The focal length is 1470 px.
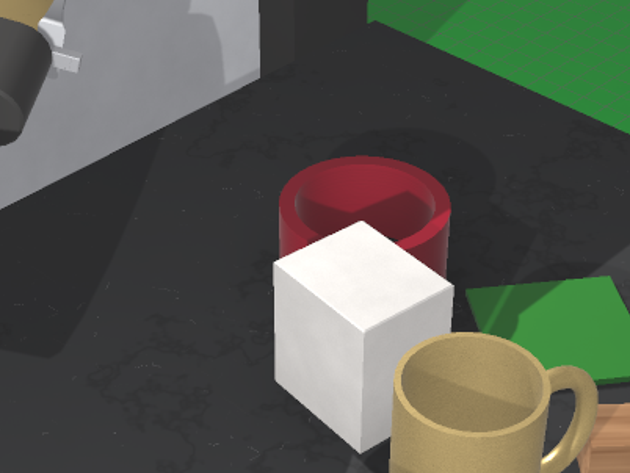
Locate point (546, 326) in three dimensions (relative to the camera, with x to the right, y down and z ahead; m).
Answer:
(0.123, 0.048, 0.779)

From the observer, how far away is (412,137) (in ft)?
3.071

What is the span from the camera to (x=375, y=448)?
71.0 cm

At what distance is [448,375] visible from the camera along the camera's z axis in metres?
0.643

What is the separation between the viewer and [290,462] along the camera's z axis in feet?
2.303

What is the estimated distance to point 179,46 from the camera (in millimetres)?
1121

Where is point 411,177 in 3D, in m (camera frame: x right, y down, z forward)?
(0.054, -0.033, 0.816)

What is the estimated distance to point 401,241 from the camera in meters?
0.765

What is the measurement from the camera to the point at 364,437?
70.1 centimetres

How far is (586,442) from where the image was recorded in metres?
0.682

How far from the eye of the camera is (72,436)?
71.6 centimetres

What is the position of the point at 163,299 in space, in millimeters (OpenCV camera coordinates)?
(-82, 35, 802)
